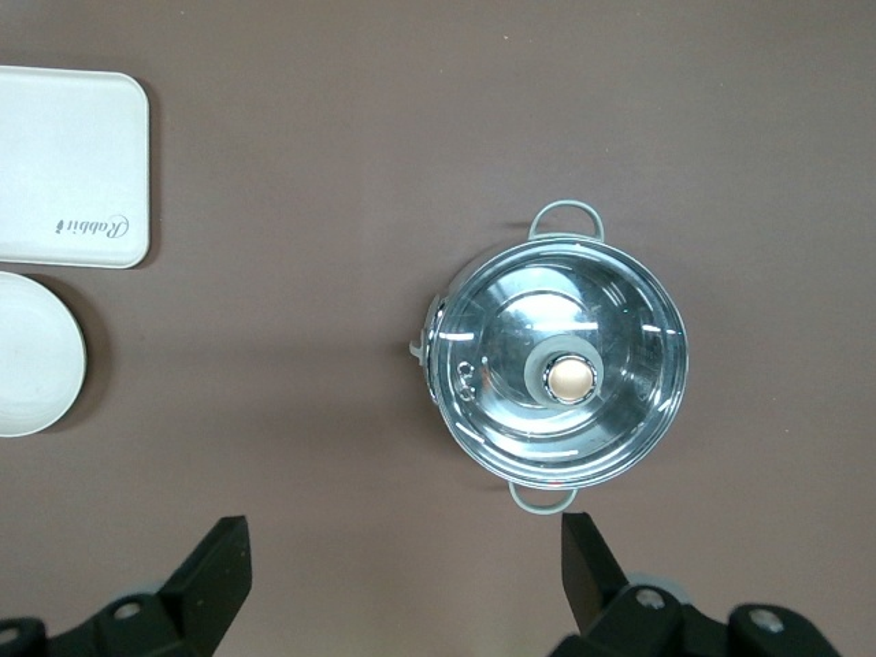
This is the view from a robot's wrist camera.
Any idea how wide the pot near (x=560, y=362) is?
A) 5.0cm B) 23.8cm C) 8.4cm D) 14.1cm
B
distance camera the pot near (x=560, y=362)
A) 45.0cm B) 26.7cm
A
